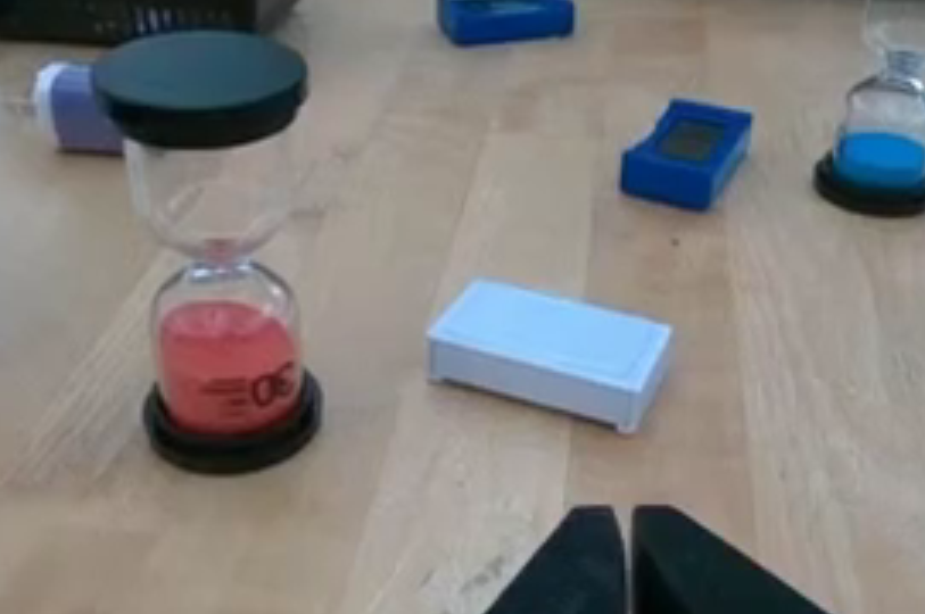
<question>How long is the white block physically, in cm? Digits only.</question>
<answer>6.3</answer>
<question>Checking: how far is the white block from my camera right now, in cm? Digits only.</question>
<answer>29.7</answer>
